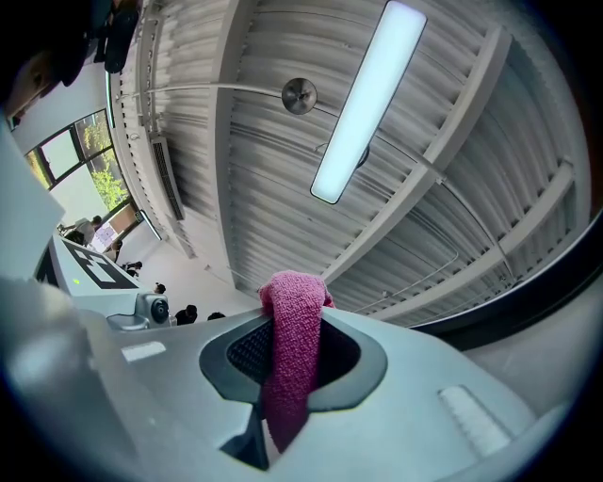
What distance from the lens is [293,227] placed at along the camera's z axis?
1780mm

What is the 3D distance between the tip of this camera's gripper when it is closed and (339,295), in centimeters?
264.0

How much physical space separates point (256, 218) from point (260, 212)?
0.151 metres

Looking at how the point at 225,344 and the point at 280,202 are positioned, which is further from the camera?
the point at 280,202

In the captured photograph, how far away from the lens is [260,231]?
2044 millimetres

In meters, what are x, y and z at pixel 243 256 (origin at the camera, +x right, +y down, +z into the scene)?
(-1.170, 0.417, 2.784)

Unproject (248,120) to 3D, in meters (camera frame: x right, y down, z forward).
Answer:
(-0.473, -1.028, 1.038)

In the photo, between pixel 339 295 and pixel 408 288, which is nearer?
pixel 408 288

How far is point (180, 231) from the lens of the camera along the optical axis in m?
3.094

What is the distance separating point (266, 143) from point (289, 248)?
54.84 inches

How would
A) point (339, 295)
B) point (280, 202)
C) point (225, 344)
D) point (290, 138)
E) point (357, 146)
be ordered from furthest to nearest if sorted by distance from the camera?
point (339, 295) → point (280, 202) → point (290, 138) → point (357, 146) → point (225, 344)

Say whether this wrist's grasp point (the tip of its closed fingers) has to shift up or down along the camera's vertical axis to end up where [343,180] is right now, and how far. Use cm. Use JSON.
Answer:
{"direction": "up", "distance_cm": 36.6}

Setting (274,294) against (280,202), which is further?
(280,202)

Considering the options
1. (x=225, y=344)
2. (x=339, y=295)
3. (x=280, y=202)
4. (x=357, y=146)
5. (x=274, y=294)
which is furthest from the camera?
(x=339, y=295)

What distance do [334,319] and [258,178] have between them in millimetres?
1594

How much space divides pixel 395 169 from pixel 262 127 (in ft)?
3.815

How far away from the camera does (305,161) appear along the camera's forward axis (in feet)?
3.856

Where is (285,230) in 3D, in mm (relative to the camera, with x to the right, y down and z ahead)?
(-200, -77, 1864)

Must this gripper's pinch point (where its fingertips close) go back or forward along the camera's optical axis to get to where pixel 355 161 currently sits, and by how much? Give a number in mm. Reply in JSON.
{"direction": "forward", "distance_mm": 561}

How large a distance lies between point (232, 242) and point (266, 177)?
5.009ft

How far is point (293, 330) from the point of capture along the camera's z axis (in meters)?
0.078

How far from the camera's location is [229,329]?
0.064 metres

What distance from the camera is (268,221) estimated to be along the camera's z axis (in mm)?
1856

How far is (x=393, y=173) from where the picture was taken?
3.213ft

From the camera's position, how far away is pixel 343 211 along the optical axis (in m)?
1.393

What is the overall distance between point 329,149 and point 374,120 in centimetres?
26.2

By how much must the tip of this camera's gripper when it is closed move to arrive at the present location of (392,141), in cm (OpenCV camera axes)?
(66.3, -73.3, 71.6)
